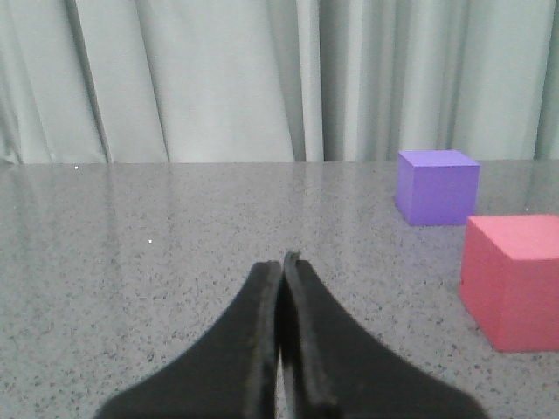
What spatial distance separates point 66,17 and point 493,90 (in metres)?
0.614

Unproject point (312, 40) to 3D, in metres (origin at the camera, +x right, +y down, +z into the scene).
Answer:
(0.045, -0.208, 0.598)

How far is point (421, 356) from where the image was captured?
0.247 m

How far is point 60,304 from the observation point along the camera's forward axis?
0.307 metres

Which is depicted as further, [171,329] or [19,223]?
[19,223]

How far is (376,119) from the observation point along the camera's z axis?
67.2 centimetres

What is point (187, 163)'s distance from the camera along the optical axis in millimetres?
660

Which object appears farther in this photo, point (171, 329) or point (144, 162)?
point (144, 162)

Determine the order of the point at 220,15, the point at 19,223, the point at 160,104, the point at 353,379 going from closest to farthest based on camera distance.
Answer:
1. the point at 353,379
2. the point at 19,223
3. the point at 220,15
4. the point at 160,104

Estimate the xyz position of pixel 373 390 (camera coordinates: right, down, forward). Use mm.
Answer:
(13, 28, 61)

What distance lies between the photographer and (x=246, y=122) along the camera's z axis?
25.41 inches

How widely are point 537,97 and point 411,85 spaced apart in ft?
0.562

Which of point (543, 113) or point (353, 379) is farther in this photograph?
point (543, 113)

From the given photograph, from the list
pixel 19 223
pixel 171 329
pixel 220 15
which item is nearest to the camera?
pixel 171 329

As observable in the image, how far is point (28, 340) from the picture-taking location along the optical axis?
0.270 meters

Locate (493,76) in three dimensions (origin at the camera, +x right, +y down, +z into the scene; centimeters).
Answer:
(30.2, -16.1, 61.3)

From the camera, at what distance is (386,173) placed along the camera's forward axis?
1.918 ft

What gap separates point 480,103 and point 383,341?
49.0cm

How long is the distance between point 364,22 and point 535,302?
46.5 cm

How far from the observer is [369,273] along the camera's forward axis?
334mm

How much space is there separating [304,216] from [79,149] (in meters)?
0.412

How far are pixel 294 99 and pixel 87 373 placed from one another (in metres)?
0.492

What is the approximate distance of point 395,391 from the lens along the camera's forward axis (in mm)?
61
